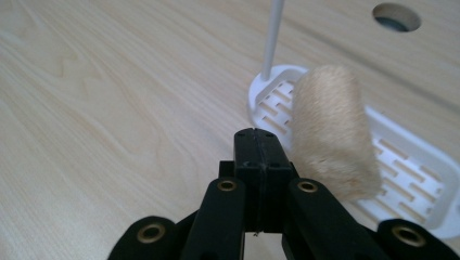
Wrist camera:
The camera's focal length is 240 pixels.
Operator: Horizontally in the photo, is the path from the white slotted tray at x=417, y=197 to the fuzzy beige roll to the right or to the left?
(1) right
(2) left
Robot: 2
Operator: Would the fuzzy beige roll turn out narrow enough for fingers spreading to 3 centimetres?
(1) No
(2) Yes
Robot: 1
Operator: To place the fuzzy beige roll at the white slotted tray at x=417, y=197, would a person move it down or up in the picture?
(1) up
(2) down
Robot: 2
